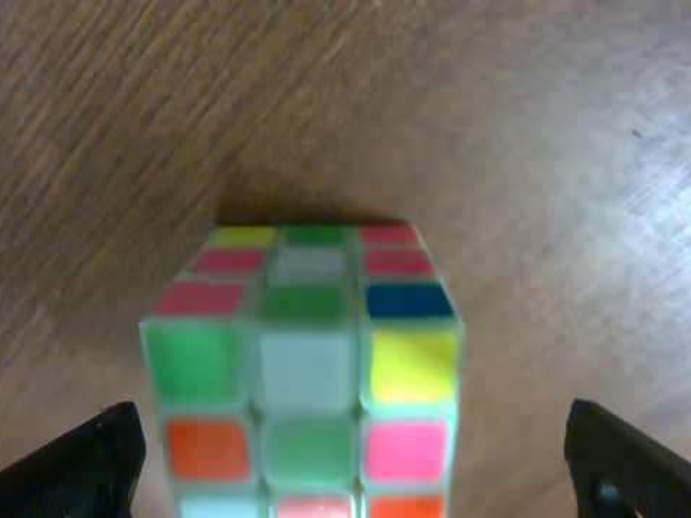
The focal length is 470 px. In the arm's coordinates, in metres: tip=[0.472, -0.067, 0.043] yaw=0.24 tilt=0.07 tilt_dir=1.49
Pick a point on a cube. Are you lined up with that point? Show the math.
Cube: at (305, 361)
Spot straight below the gripper: (341, 428)
Offset right in the picture: about -0.007 m
Offset up in the picture: about 0.021 m
Picture right, in the arm's axes = (cos(yaw), sin(yaw)) = (cos(0.24), sin(0.24)) = (0.971, 0.238)
Picture up, in the arm's axes = (-sin(yaw), cos(yaw)) = (-0.238, 0.971)
Move = offset right * picture right + offset up * picture up = -0.007 * (0.971, 0.238) + 0.021 * (-0.238, 0.971) = (-0.012, 0.019) m
New position = tip + move = (0.472, -0.067) + (-0.012, 0.019) = (0.460, -0.048) m
Length of the move = sqrt((-0.012)^2 + 0.019^2) = 0.022 m
Lined up (within 0.02 m)? 0.022 >= 0.02, so no
